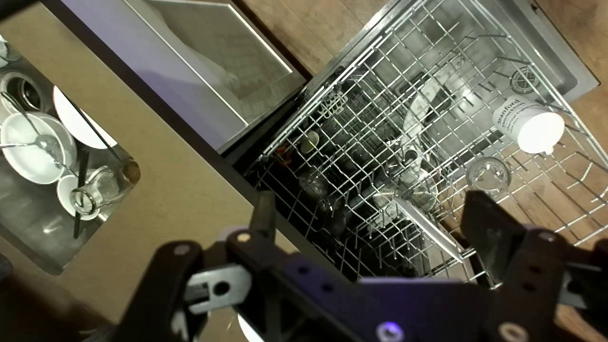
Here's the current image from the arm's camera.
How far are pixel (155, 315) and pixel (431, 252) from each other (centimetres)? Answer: About 92.4 cm, straight-line.
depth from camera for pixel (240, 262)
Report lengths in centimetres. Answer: It's about 10.9 cm away.
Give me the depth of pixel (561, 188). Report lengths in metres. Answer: I'd say 1.291 m.
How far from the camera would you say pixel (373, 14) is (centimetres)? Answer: Depth: 110.5 cm.
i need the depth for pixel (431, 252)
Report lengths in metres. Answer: It's roughly 0.913 m from the lens.
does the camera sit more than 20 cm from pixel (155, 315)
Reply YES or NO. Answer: NO.
